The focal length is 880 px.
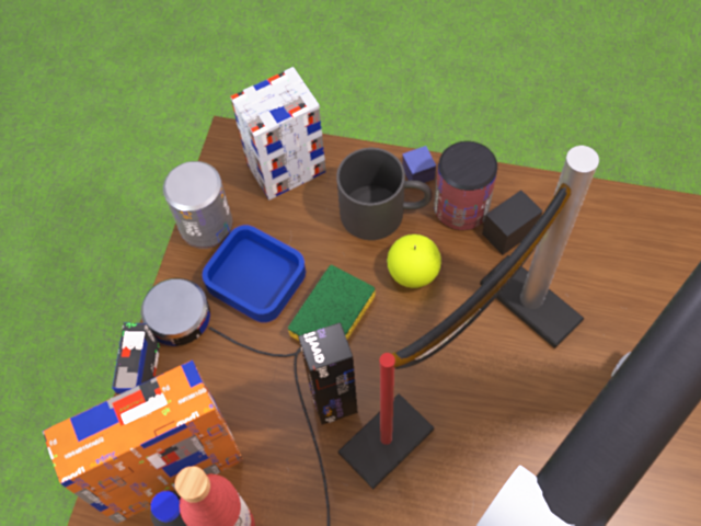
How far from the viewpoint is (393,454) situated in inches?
40.82

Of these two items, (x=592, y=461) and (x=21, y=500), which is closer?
(x=592, y=461)

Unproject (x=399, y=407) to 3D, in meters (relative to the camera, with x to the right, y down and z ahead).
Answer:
(0.059, 0.174, 1.063)

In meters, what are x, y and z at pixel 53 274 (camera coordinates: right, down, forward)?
(-0.686, 0.027, 2.002)

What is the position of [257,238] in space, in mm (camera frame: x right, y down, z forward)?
(-124, -33, 1173)

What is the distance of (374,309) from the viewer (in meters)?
1.138

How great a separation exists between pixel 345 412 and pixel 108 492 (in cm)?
29.1

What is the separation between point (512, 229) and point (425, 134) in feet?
3.462

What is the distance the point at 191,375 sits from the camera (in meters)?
0.888

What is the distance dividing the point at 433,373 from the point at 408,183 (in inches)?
9.56

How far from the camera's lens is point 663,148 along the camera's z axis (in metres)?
2.101

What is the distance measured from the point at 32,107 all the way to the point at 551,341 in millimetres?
1626

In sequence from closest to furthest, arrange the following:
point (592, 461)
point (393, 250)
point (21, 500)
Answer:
point (592, 461)
point (393, 250)
point (21, 500)

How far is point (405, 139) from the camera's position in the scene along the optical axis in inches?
84.14

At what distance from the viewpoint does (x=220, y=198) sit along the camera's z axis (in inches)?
43.92

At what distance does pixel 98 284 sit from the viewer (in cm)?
198.7

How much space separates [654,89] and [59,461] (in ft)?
5.882

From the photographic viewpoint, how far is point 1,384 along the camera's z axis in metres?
1.885

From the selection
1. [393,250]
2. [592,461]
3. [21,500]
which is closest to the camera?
[592,461]

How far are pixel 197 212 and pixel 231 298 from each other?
0.391 feet

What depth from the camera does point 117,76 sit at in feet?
7.409

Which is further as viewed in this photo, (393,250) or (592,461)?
(393,250)
